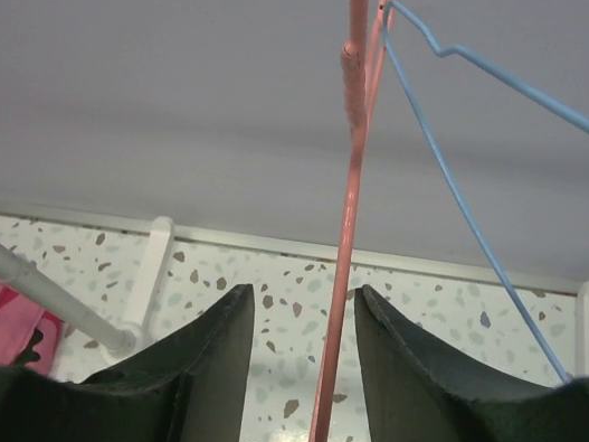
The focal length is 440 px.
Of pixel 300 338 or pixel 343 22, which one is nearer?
pixel 343 22

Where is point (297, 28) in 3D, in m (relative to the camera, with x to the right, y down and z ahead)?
(0.003, -0.151, 0.351)

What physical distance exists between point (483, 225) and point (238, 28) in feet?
1.179

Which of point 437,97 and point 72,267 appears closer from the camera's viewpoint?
point 437,97

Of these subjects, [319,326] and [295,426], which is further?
[319,326]

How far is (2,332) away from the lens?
54.4 centimetres

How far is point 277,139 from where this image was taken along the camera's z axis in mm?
470

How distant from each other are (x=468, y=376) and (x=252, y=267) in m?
0.558

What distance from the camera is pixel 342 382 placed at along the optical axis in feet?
1.740

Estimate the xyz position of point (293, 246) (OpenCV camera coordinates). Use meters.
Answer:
(-0.001, 0.037, 0.632)

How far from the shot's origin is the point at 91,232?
26.14 inches

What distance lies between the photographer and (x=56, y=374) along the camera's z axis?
0.558m

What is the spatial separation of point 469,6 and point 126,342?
0.495m

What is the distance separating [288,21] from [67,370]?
1.633ft

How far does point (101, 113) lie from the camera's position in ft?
1.603

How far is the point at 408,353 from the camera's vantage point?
0.082 meters

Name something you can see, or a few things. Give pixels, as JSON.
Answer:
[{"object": "single pink-red hanger", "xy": [340, 298]}]

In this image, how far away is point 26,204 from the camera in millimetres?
696
